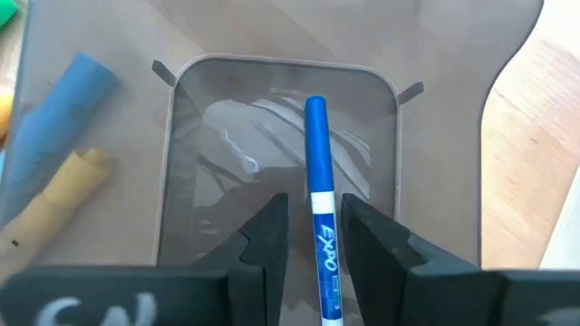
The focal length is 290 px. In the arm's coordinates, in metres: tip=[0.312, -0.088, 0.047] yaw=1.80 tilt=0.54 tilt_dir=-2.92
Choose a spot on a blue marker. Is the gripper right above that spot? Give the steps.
Blue marker: at (318, 189)
Where the gripper would land: (317, 213)
Gap right in the image ~ 0.000 m
Gap up in the image ~ 0.008 m
Image right, in the arm's axes = (cos(yaw), sin(yaw)) = (cos(1.80), sin(1.80)) = (-0.227, 0.974)
Image up, in the arm's axes = (-sin(yaw), cos(yaw)) = (-0.974, -0.227)
Move = gap right * image right + gap up * image up = 0.000 * (-0.227, 0.974) + 0.008 * (-0.974, -0.227) = (-0.008, -0.002) m
Goal = tip + move = (0.312, -0.088) + (-0.008, -0.002) = (0.304, -0.090) m
Length of the move = sqrt((-0.008)**2 + (-0.002)**2) = 0.008 m
Lined up (within 0.02 m)? 0.008 < 0.02, so yes
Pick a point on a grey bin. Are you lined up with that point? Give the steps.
Grey bin: at (173, 181)
Where the gripper would land: (317, 213)
Gap right in the image ~ -0.070 m
Gap up in the image ~ 0.016 m
Image right, in the arm's axes = (cos(yaw), sin(yaw)) = (cos(1.80), sin(1.80)) = (-0.227, 0.974)
Image up, in the arm's axes = (-sin(yaw), cos(yaw)) = (-0.974, -0.227)
Move = gap right * image right + gap up * image up = -0.070 * (-0.227, 0.974) + 0.016 * (-0.974, -0.227) = (0.000, -0.072) m
Goal = tip + move = (0.312, -0.088) + (0.000, -0.072) = (0.312, -0.160) m
Length of the move = sqrt(0.000**2 + (-0.072)**2) = 0.072 m
Lined up (within 0.02 m)? 0.072 >= 0.02, so no
